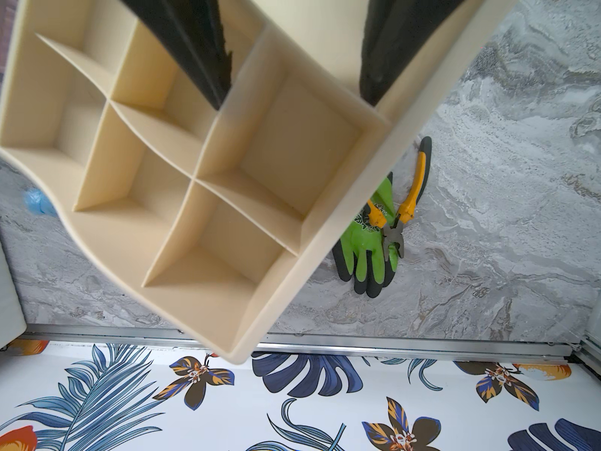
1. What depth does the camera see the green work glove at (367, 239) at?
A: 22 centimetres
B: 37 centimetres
B
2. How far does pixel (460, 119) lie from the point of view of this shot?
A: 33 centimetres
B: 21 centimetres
A
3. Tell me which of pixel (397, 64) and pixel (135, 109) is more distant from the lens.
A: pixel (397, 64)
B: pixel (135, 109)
B
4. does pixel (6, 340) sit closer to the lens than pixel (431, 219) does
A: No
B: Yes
A
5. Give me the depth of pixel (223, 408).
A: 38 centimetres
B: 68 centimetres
A
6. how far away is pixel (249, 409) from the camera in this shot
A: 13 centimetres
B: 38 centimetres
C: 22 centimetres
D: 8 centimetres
B
